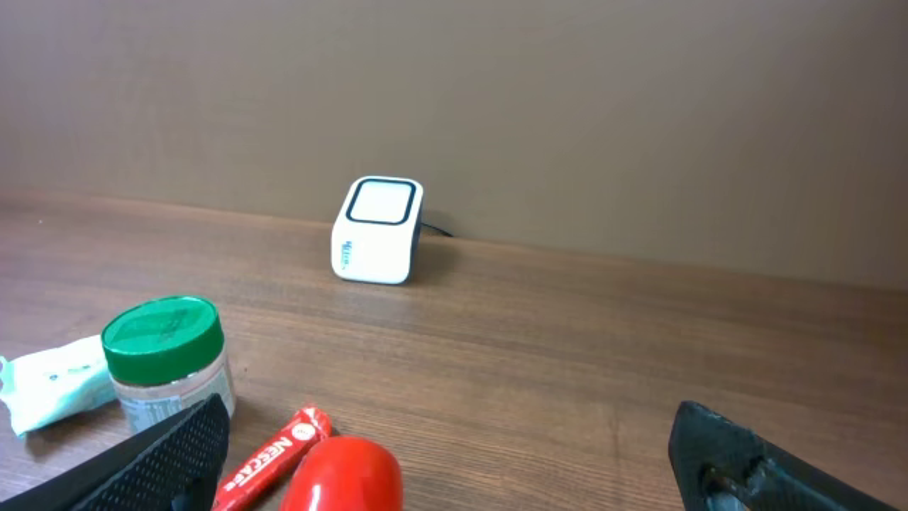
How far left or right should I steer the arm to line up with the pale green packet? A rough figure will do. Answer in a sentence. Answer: The off-center distance of the pale green packet from the gripper centerline is 27 cm to the left.
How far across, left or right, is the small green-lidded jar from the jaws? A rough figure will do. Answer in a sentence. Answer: The left/right gap between the gripper fingers and the small green-lidded jar measures 17 cm to the left.
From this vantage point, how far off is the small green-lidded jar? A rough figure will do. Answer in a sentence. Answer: Seen from the camera, the small green-lidded jar lies at a depth of 28 cm.
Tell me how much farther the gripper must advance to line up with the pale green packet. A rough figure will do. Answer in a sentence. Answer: The remaining forward travel before the fingers are even with the pale green packet is 17 cm.
